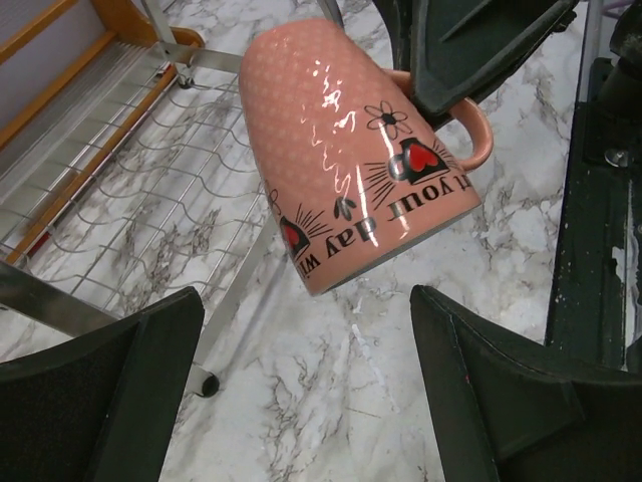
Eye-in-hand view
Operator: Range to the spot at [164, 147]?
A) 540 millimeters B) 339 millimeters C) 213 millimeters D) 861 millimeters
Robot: A
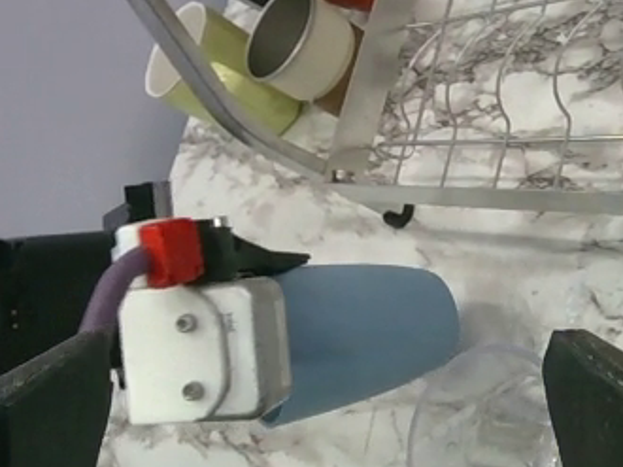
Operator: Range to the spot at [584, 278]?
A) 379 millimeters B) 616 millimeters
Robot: A
